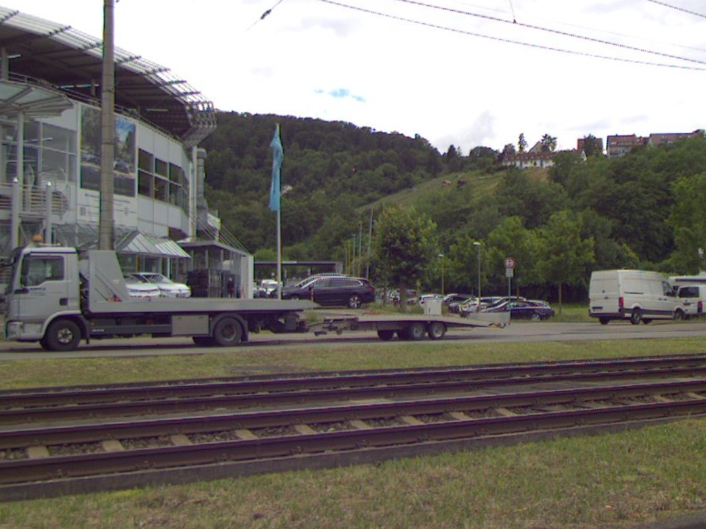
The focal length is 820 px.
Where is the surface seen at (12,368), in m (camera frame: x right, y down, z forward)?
(-5.08, 1.49, 12.34)

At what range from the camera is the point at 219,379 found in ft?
38.5

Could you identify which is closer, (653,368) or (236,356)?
(653,368)

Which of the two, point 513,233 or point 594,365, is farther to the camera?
point 513,233

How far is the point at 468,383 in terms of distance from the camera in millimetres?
11700

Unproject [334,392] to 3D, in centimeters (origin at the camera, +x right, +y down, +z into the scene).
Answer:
(-25, 161, 1080)

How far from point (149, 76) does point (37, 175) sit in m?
11.1

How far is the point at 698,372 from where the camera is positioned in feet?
38.3

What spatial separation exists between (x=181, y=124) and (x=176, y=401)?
5252cm

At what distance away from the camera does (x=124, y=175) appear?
43341 mm

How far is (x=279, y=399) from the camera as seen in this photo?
978cm

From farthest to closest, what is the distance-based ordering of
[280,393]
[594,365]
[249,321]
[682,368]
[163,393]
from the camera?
[249,321] > [682,368] > [594,365] > [163,393] > [280,393]

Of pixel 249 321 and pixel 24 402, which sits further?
pixel 249 321

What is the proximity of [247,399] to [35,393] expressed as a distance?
2.78 m

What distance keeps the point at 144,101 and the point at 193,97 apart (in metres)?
3.76

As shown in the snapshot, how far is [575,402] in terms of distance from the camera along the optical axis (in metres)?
10.1

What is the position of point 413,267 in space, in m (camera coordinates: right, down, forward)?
(2.88, 0.14, 38.92)

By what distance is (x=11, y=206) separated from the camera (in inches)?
1221

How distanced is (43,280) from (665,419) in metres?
16.4

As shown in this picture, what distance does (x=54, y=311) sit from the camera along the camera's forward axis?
2085 cm

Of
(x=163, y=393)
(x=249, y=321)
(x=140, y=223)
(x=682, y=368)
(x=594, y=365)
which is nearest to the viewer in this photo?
(x=163, y=393)

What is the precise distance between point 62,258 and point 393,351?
9.81m

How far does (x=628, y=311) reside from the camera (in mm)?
39197
